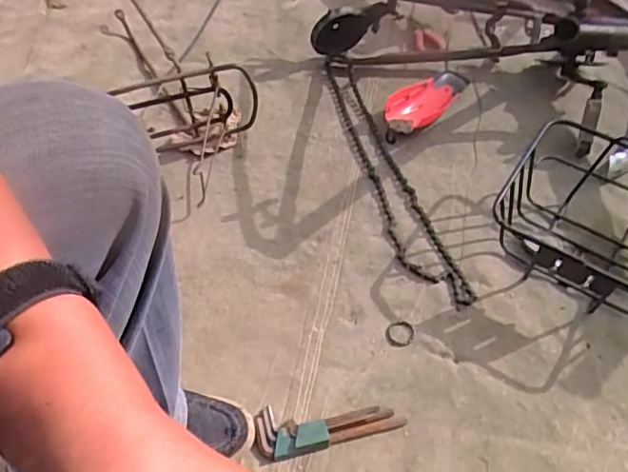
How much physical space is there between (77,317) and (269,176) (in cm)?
70.0

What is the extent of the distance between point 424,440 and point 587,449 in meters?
0.19

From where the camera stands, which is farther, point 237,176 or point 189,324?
point 237,176

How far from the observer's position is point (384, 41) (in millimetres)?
1027

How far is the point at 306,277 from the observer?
80.8cm

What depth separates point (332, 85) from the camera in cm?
101.3

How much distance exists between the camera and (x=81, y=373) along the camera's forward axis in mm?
213

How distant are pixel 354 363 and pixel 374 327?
0.186ft

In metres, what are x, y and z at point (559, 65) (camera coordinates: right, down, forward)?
(0.428, -0.298, 0.995)

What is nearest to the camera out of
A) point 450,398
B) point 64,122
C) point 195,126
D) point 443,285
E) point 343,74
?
point 64,122

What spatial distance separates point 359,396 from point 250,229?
29.9 centimetres

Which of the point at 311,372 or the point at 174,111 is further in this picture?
the point at 174,111

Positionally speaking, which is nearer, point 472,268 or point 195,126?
point 472,268

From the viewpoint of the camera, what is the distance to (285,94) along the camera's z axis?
3.345 feet

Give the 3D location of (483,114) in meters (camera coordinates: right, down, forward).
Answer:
(0.286, -0.204, 0.958)

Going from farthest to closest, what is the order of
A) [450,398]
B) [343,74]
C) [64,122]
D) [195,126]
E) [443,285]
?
[343,74]
[195,126]
[443,285]
[450,398]
[64,122]

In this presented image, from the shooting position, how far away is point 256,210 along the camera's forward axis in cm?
88.1

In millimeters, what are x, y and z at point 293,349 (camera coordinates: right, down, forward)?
(-27, 149, 744)

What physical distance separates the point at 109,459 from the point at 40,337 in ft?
0.19

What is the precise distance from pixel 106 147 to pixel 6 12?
1095mm

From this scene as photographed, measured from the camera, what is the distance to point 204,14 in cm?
116.5

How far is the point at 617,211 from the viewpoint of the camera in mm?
839

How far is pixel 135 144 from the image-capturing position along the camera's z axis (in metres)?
0.36
